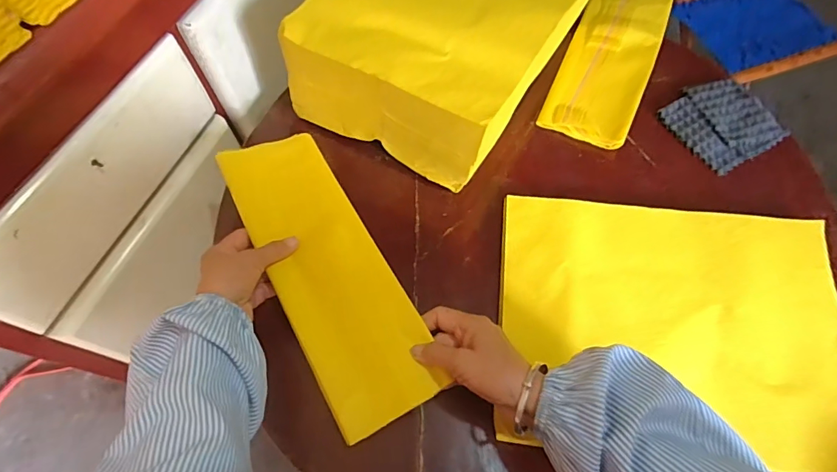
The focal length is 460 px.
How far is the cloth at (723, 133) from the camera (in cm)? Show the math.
Endpoints: (689, 87), (753, 158)
Physical span ≈ 12.6 cm
Span in the image = √((753 − 689)² + (158 − 87)²) = 96 px
Depth = focal length × physical span / span in the image = 460 × 12.6 / 96 = 60.4 cm
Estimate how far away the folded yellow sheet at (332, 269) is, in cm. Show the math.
Endpoints: (273, 141), (403, 415)
Physical span ≈ 33.1 cm
Span in the image = √((403 − 273)² + (415 − 141)²) = 303 px
Depth = focal length × physical span / span in the image = 460 × 33.1 / 303 = 50.3 cm
